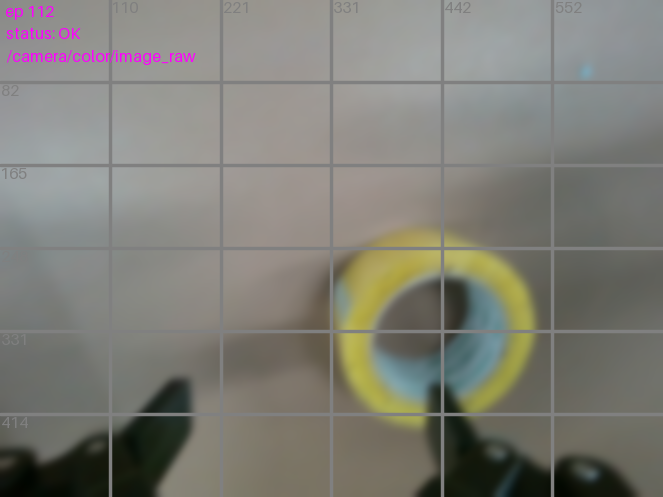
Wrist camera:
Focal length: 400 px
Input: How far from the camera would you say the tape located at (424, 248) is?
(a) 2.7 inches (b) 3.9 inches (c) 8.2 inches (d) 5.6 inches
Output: c
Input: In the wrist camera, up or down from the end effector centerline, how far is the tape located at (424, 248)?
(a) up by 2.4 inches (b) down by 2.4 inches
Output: a
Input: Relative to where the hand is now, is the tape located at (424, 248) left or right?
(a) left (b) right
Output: b
